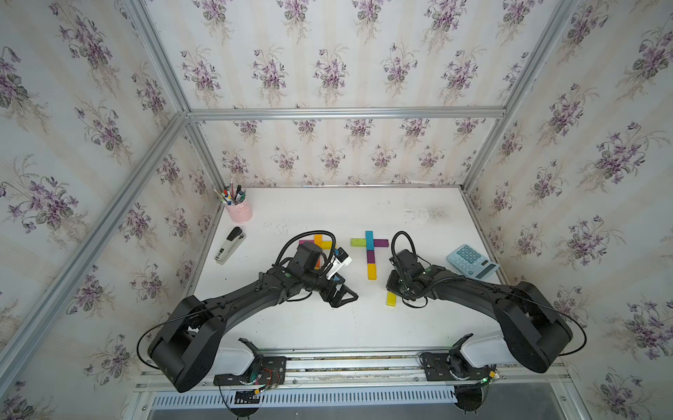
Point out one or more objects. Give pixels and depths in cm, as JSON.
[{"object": "teal wooden block", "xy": [369, 235], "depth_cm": 105.7}, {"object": "pink metal pen bucket", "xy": [242, 212], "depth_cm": 104.7}]
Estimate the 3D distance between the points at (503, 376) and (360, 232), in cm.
63.9
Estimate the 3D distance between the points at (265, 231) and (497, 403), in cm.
94.8
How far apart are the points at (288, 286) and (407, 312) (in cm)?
46.7
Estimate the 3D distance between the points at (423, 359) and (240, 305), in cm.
58.0
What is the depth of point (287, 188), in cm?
126.1
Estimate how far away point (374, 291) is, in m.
0.91
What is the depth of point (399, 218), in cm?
113.4
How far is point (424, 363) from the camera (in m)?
0.76
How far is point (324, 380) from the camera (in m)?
0.74
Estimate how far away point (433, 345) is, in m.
0.80
